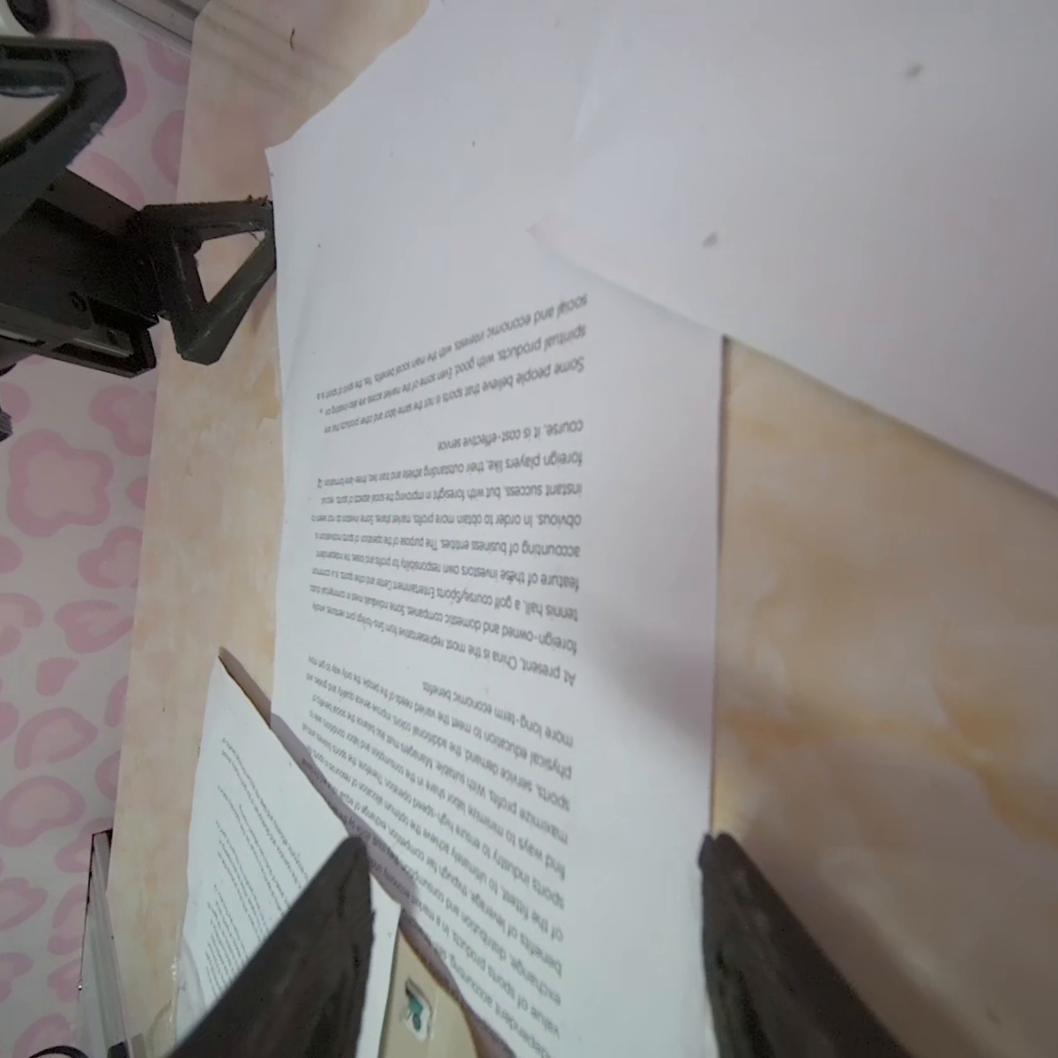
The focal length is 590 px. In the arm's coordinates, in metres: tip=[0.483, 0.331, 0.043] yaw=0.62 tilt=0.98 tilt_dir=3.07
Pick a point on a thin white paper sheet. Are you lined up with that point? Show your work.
Thin white paper sheet: at (268, 831)
Spot straight below the gripper: (638, 823)
Offset right in the image ≈ -0.192 m
Offset up in the image ≈ -0.052 m
Image right, in the arm's axes = (cos(yaw), sin(yaw)) = (cos(0.62), sin(0.62)) = (0.814, 0.581)
Image up, in the arm's axes = (-sin(yaw), cos(yaw)) = (-0.581, 0.814)
Move = offset right × image right + offset up × image up = -0.192 × (0.814, 0.581) + (-0.052) × (-0.581, 0.814) = (-0.126, -0.154) m
New position = tip + move = (0.483, 0.331) + (-0.126, -0.154) = (0.357, 0.177) m
Length of the move = √((-0.126)² + (-0.154)²) = 0.199 m
Lined up (within 0.02 m)? 0.199 ≥ 0.02, so no
